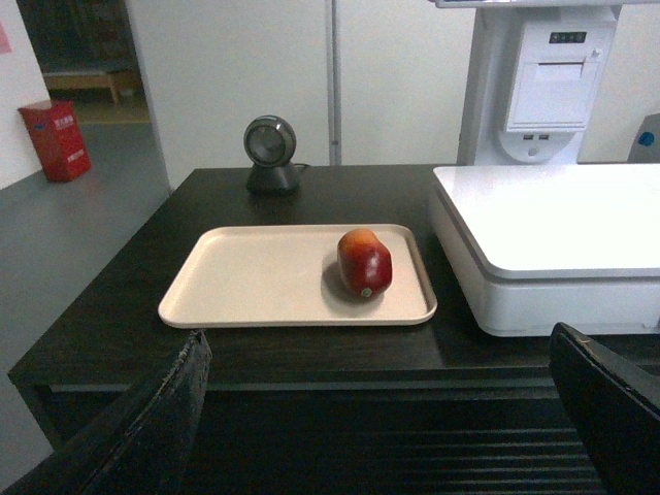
The remaining forward travel before the fingers are even with the beige tray is 35.4 cm.
Centering the tool tip on the beige tray calls for a sideways translation of 12.6 cm left.
